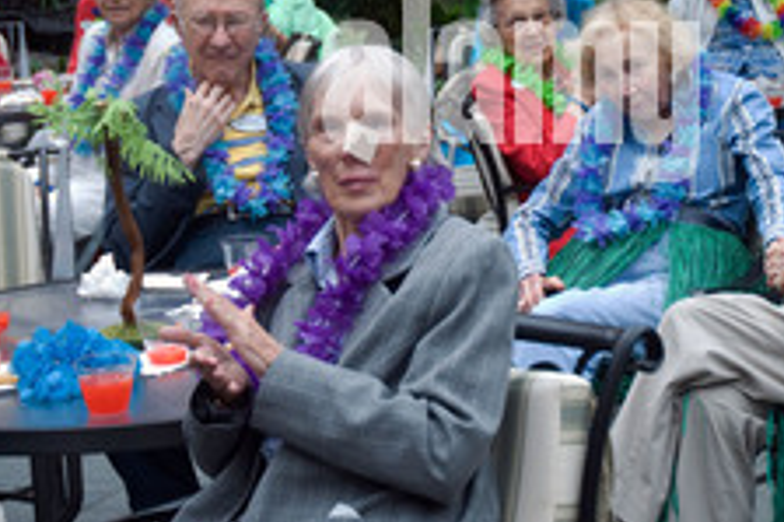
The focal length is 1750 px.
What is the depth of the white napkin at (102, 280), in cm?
371.1
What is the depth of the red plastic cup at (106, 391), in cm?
292.9
